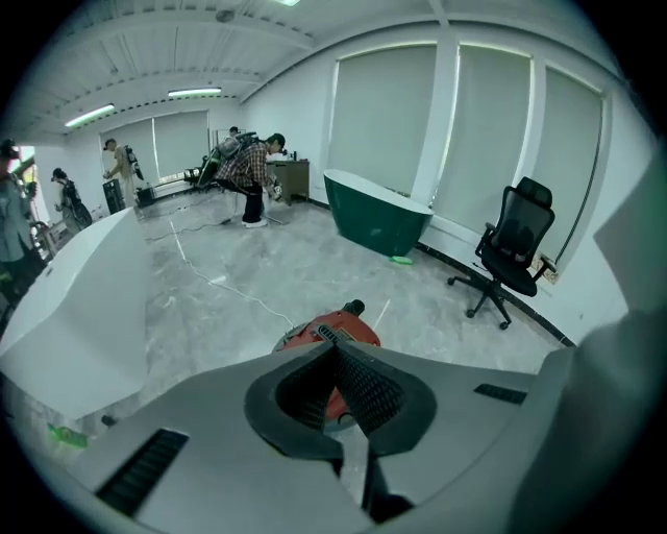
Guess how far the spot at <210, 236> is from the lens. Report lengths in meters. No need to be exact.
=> 1.6 metres
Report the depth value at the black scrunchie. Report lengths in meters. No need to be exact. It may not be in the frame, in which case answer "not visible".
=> not visible
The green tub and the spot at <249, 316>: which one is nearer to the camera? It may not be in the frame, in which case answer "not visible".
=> The spot at <249, 316>
